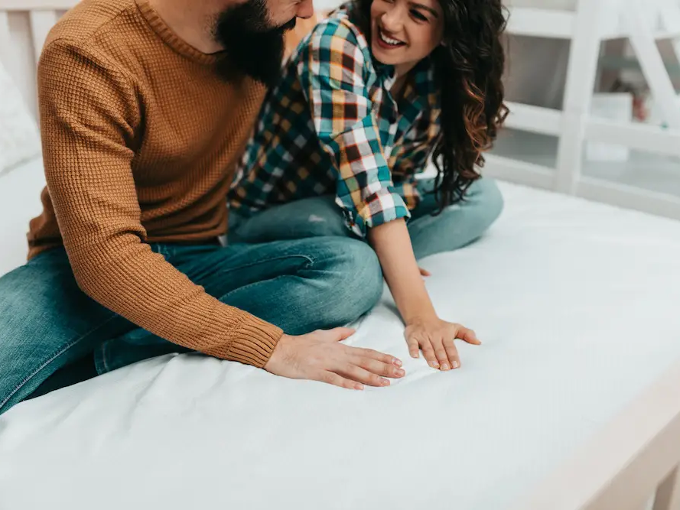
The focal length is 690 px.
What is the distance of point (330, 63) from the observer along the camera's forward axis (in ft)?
3.29

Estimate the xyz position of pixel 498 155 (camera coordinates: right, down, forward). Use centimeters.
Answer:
(54, -34, 235)

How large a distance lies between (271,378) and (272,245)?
26cm

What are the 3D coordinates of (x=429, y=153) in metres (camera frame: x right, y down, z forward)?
(0.16, -0.18, 1.21)

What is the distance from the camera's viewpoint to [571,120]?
1.93m

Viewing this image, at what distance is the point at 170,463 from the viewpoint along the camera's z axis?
0.66 m

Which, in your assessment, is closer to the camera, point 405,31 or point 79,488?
point 79,488

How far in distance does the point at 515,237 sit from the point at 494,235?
0.04 metres

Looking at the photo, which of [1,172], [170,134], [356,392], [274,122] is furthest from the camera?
[1,172]

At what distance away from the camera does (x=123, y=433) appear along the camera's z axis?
2.31 feet

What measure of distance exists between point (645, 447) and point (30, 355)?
68 cm

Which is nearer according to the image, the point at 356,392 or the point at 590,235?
the point at 356,392

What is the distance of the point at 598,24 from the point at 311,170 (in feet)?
3.59

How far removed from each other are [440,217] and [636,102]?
157 centimetres

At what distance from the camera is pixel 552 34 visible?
193 centimetres

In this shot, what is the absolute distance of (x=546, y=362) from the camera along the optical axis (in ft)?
2.72

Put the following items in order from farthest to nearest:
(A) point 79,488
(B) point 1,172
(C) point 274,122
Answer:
1. (B) point 1,172
2. (C) point 274,122
3. (A) point 79,488

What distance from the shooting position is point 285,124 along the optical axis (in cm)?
114

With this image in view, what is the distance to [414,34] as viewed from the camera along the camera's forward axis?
3.33ft

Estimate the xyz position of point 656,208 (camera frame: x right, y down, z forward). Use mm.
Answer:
(822, -121, 1788)

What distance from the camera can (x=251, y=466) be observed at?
0.66m

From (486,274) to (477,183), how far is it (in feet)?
0.88

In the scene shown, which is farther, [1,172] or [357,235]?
[1,172]
